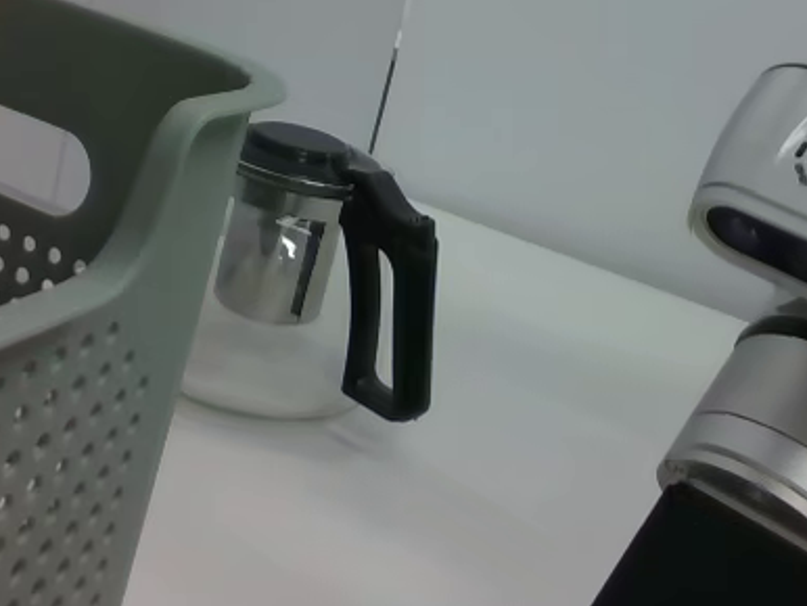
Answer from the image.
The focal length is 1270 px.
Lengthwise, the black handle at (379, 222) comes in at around 10.8 cm.
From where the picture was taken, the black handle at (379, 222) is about 54.2 cm away.
